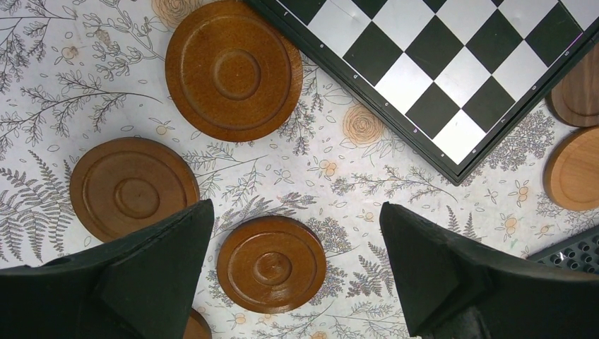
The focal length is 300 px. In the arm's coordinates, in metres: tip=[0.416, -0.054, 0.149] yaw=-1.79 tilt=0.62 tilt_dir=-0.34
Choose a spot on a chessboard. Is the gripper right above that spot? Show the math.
Chessboard: at (452, 63)
Going straight down, the gripper lands at: (285, 155)
Gap right in the image ≈ 0.136 m
Gap up in the image ≈ 0.079 m
Image right, in the arm's axes = (cos(yaw), sin(yaw)) = (cos(-1.79), sin(-1.79)) = (-0.217, -0.976)
Image up, in the arm's axes = (-sin(yaw), cos(yaw)) = (0.976, -0.217)
Move = gap right × image right + gap up × image up = 0.136 × (-0.217, -0.976) + 0.079 × (0.976, -0.217) = (0.048, -0.150) m
Goal = tip + move = (0.416, -0.054) + (0.048, -0.150) = (0.464, -0.204) m
Distance to move = √(0.048² + (-0.150)²) = 0.157 m
Lined up (within 0.02 m)? 0.157 ≥ 0.02, so no
